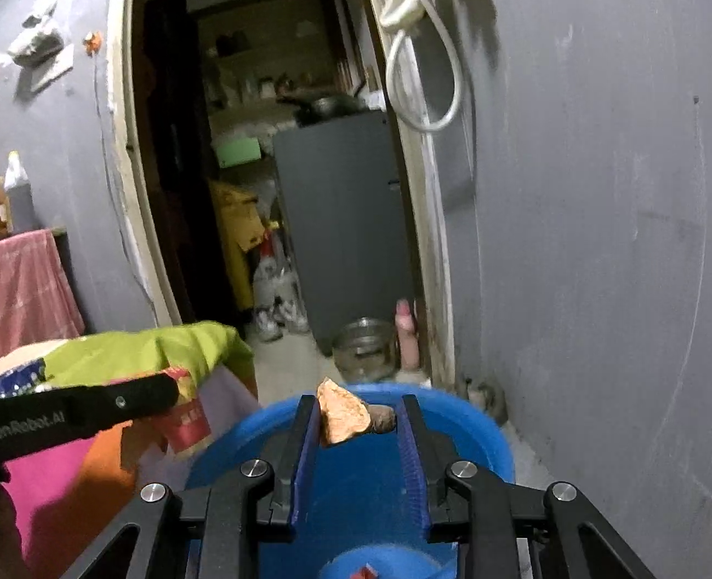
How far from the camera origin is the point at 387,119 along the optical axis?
3.536ft

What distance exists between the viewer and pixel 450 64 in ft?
1.934

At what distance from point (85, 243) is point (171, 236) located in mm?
262

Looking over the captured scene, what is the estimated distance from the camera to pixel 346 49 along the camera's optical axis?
5.362 feet

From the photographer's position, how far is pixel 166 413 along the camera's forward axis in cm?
14.5

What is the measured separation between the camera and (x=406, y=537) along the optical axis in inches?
14.38

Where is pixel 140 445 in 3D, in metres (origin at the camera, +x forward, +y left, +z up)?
(0.138, 0.115, -0.080)

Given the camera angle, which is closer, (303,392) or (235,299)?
(303,392)

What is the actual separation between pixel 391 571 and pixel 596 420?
411 mm

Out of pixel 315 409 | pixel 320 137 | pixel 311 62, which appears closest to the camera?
pixel 315 409

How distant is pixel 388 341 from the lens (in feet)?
3.490

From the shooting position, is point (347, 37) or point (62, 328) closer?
point (62, 328)

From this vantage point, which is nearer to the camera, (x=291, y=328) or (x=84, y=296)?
(x=84, y=296)

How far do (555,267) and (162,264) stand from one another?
89.1cm

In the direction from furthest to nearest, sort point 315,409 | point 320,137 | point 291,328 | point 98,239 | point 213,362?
point 291,328, point 320,137, point 98,239, point 213,362, point 315,409

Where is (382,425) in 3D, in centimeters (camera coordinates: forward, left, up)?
(11.8, -1.0, -5.0)

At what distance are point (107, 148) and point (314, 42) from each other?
1.619 m

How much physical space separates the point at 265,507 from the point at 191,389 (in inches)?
4.77

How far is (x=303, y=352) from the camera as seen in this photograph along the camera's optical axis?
1.345 meters

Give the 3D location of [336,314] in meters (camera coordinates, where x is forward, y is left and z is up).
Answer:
(1.213, 0.069, -0.091)

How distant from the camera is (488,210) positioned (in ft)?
2.377

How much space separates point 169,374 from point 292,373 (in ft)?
3.616

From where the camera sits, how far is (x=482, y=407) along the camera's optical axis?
80.3cm
